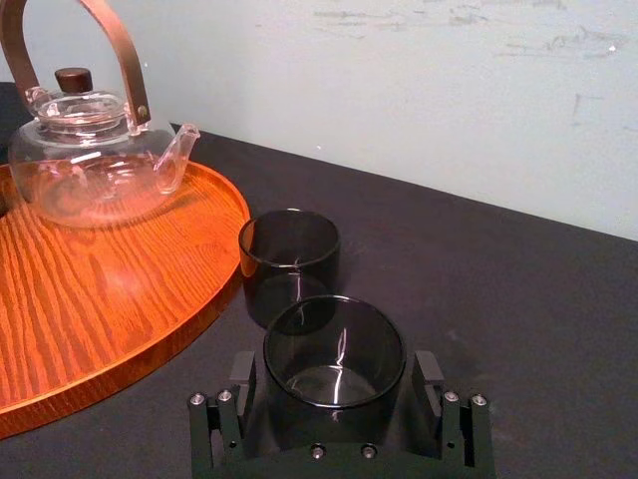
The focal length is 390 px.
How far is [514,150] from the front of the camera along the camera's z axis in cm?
38.4

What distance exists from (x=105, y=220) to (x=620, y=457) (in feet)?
1.261

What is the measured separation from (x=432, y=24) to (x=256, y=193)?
9.27 inches

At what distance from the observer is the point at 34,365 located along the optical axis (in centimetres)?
22.8

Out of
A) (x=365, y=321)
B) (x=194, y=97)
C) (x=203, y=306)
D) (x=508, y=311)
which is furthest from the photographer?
(x=194, y=97)

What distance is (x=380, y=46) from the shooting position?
1.308 feet

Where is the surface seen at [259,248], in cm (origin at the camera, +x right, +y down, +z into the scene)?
(-4.4, 0.2, 27.9)

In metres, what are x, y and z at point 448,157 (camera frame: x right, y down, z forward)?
(0.135, -0.095, 0.419)

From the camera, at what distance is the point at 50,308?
26.7 centimetres

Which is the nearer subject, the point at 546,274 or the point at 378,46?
the point at 546,274

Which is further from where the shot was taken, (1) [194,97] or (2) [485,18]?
(1) [194,97]

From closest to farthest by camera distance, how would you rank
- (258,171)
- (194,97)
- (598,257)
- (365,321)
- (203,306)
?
1. (365,321)
2. (203,306)
3. (598,257)
4. (258,171)
5. (194,97)

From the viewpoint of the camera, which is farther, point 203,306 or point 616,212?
point 616,212

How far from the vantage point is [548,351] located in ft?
0.820

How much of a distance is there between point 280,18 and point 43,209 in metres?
0.311

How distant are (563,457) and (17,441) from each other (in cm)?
27.4

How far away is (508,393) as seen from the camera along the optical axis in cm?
22.5

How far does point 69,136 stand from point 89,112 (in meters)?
0.025

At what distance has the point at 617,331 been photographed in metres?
0.266

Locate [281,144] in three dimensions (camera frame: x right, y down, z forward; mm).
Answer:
(-53, -134, 518)

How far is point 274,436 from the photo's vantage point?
19.5 cm

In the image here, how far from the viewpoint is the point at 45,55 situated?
0.669 meters

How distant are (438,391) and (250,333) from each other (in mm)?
137
